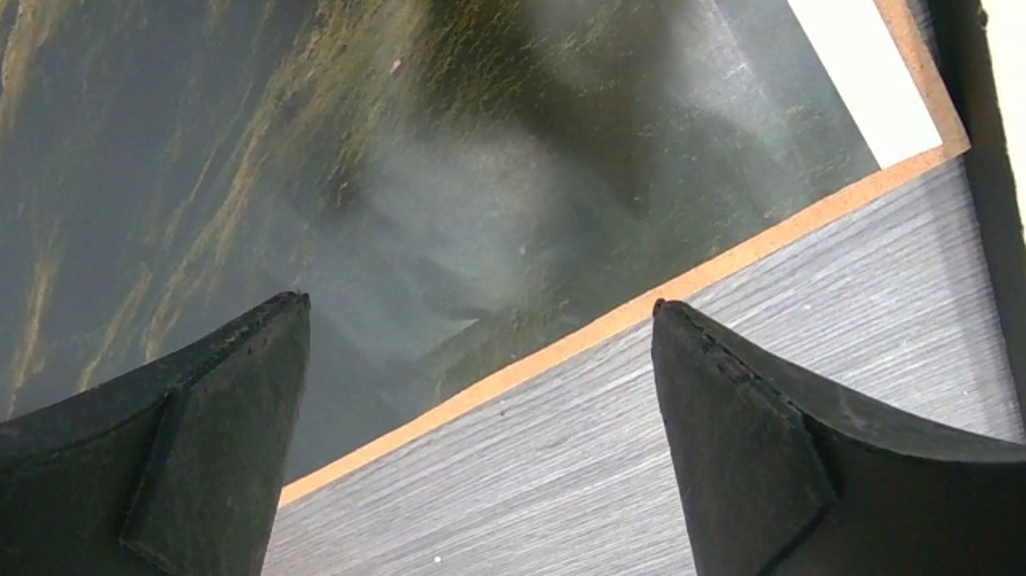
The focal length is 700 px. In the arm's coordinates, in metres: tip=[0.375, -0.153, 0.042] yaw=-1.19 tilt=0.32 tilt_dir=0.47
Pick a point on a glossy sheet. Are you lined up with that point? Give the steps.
Glossy sheet: at (398, 74)
Where the gripper would land: (483, 251)
Error right in the image ≈ -0.017 m
Error up in the image ≈ 0.046 m
Image right, in the arm's axes = (cos(yaw), sin(yaw)) = (cos(-1.19), sin(-1.19)) = (0.372, -0.928)
Image up, in the arm's axes = (-sin(yaw), cos(yaw)) = (0.928, 0.372)
Move = error right × image right + error up × image up = -0.017 × (0.372, -0.928) + 0.046 × (0.928, 0.372) = (0.036, 0.033) m
New position = tip + move = (0.375, -0.153) + (0.036, 0.033) = (0.411, -0.120) m
Distance to move = √(0.036² + 0.033²) = 0.049 m
Lined up (within 0.02 m)? 0.049 ≥ 0.02, so no
